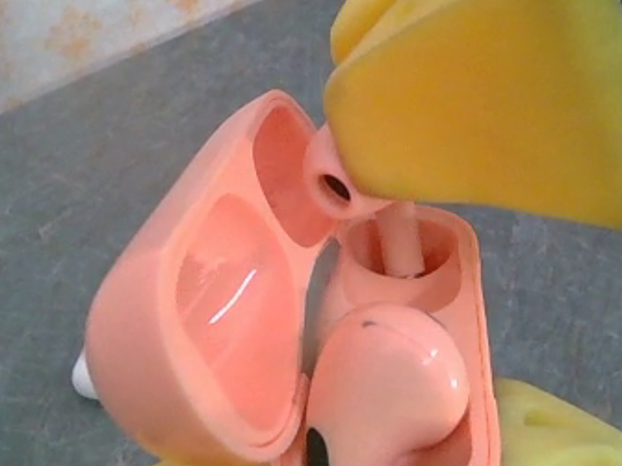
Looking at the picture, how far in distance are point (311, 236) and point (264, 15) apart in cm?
75.9

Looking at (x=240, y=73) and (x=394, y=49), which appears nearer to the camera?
(x=394, y=49)

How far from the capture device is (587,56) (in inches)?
2.44

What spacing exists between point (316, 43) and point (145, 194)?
28.8cm

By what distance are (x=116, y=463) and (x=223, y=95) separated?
0.370 meters

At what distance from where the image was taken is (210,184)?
75 mm

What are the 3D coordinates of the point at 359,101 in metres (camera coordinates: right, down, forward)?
(0.005, -0.015, 0.080)

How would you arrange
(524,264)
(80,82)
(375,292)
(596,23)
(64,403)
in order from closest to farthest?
(596,23) < (375,292) < (64,403) < (524,264) < (80,82)

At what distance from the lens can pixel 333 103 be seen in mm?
83

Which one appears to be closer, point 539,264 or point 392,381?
point 392,381

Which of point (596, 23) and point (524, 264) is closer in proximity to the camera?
point (596, 23)

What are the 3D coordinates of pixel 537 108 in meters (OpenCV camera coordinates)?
(0.022, -0.012, 0.069)

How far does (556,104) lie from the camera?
6.7 cm

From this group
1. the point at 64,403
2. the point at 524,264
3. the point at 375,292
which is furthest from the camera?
the point at 524,264

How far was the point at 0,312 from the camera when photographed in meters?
0.489

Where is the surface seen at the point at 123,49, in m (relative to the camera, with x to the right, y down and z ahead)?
(-0.188, -0.185, 0.738)

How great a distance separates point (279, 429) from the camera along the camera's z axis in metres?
0.067

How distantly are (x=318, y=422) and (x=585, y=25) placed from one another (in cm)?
4.3

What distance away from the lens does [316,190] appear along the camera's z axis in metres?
0.095

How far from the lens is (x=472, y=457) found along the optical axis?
0.067 m

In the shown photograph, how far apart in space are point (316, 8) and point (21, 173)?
39.5cm

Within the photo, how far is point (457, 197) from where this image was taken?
0.082m
